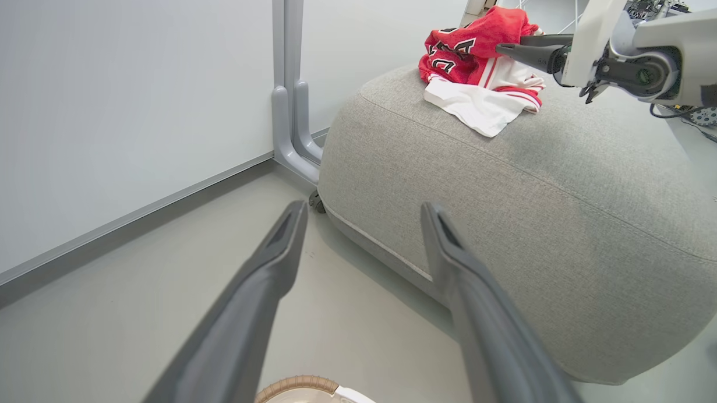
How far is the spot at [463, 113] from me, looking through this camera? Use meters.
0.384 m, roughly.

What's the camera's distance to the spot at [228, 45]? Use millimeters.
It's roughly 489 mm from the lens.

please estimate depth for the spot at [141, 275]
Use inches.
Looks like 19.3 in.

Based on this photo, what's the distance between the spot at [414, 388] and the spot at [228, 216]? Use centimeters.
approx 48.6 cm

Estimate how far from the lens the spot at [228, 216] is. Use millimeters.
The depth is 621 mm.

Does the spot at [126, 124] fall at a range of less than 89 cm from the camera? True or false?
true

